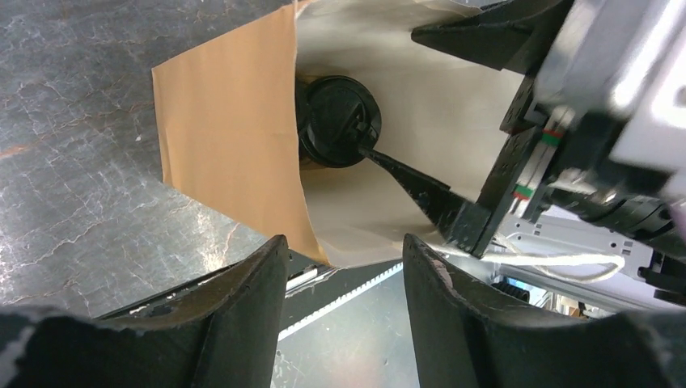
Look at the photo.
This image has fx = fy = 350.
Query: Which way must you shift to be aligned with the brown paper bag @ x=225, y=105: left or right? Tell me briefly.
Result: Hmm, left.
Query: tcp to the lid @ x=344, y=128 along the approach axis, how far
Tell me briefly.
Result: 18.3 centimetres or so.
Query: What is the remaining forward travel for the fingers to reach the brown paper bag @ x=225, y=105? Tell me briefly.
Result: 8.9 centimetres more.
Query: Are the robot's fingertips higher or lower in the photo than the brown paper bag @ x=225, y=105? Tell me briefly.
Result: In the photo, the robot's fingertips appear lower than the brown paper bag @ x=225, y=105.
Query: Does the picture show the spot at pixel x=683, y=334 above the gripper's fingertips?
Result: No.
